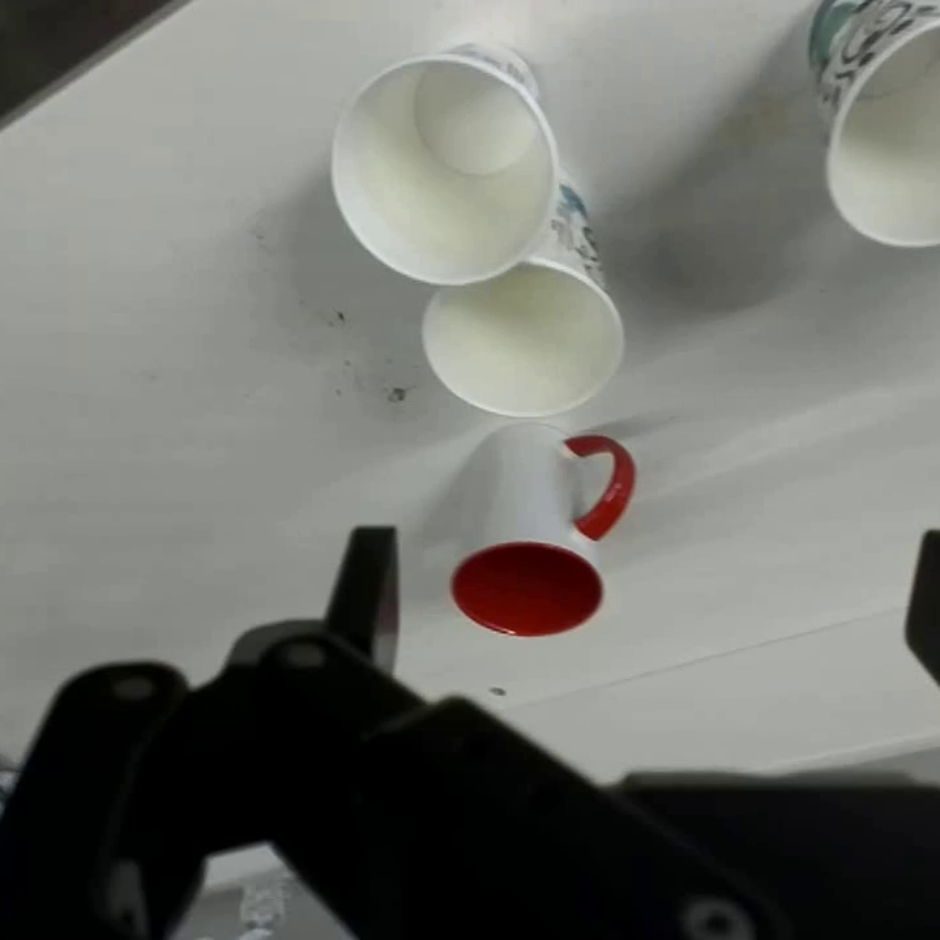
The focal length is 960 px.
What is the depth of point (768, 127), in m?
0.458
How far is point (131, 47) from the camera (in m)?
0.451
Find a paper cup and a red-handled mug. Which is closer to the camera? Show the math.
Paper cup: at (525, 328), depth ≈ 45.6 cm
Red-handled mug: at (525, 576), depth ≈ 58.2 cm
Comparison: 45.6 < 58.2
Closer to the camera: paper cup
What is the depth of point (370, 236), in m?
0.384
